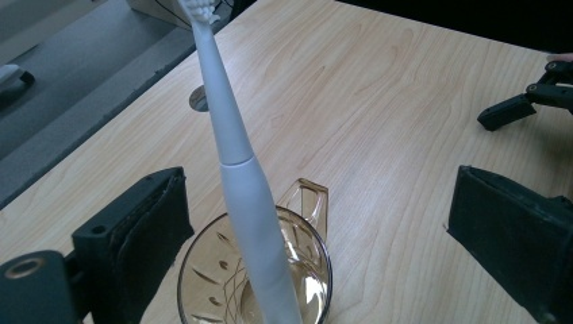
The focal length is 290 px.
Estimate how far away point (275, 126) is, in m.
0.322
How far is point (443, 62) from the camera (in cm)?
34.3
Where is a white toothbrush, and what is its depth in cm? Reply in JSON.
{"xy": [249, 201], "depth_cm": 13.2}
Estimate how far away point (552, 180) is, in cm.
25.1
